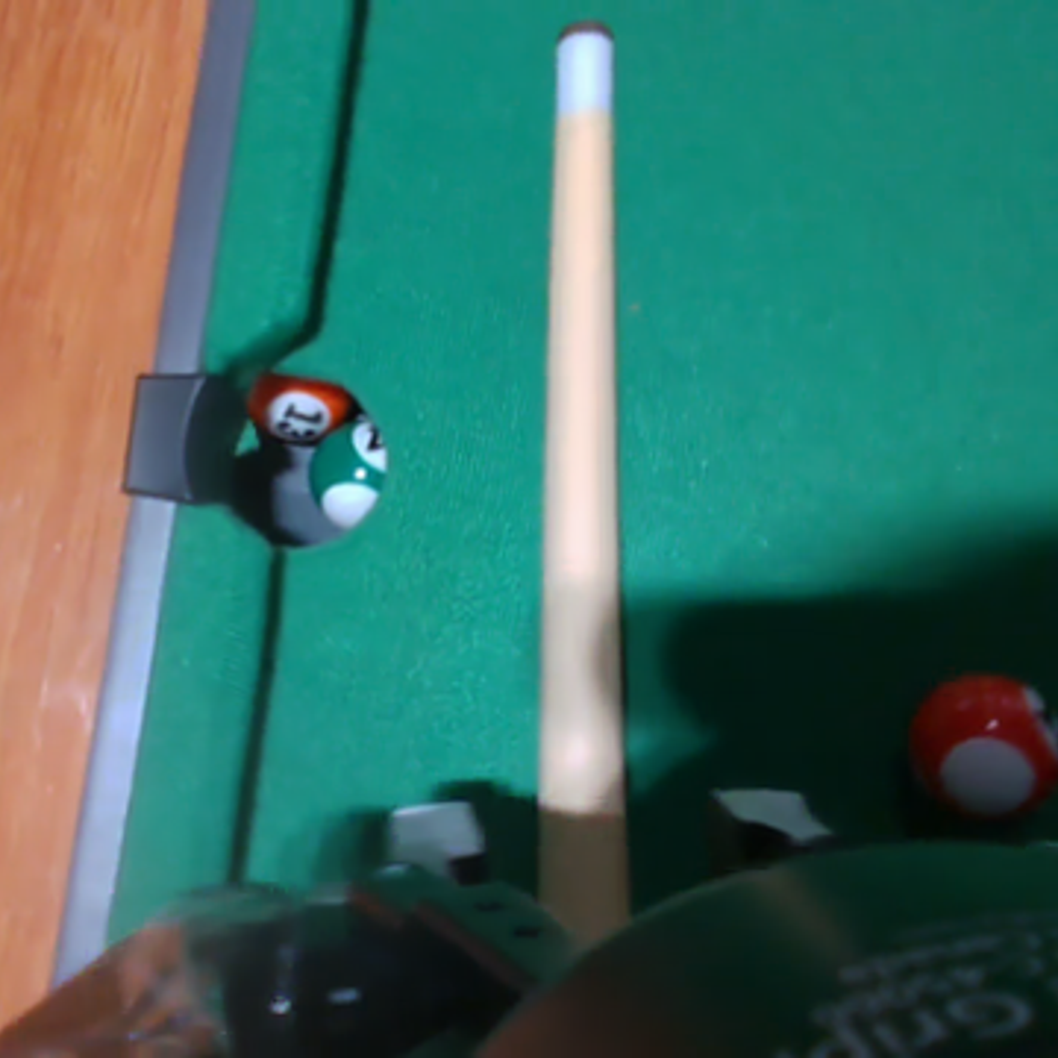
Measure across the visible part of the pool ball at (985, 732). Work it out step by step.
True span ~ 2.4 cm
Edge pixels: (985, 677), (985, 815)
Apparent span = 815 - 677 = 138 px
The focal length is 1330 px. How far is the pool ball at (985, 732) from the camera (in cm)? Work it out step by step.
Depth = focal length * true span / apparent span = 1330 * 2.4 / 138 = 23.1 cm
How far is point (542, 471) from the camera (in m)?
0.260
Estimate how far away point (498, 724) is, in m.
0.255
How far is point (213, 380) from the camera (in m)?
0.249
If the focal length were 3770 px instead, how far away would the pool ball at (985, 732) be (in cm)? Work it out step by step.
Depth = focal length * true span / apparent span = 3770 * 2.4 / 138 = 65.6 cm
